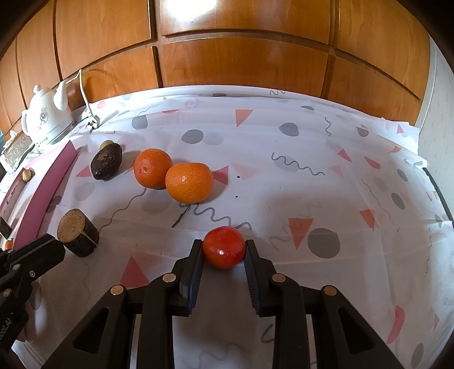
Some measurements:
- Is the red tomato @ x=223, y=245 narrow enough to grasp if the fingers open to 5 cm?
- Yes.
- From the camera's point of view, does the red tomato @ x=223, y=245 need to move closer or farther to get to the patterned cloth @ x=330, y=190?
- Farther.
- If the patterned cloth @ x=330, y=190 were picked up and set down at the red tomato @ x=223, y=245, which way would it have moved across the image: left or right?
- Left.
